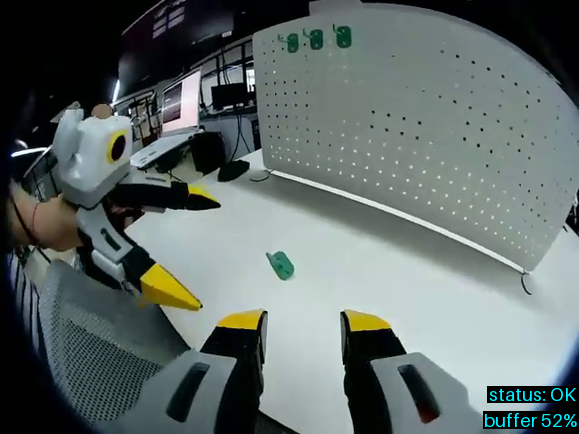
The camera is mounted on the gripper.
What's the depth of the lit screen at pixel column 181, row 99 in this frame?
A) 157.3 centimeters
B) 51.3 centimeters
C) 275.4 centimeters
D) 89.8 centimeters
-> B
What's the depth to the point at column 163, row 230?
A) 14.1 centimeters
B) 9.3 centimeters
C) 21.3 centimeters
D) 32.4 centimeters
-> D
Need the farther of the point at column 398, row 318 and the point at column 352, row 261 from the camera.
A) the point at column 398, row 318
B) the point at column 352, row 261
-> B
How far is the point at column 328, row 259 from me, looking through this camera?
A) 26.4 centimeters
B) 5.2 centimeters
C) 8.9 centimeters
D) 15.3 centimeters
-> A
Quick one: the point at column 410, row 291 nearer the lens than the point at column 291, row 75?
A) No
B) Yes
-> B
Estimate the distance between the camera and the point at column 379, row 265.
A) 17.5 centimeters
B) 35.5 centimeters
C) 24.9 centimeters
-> C
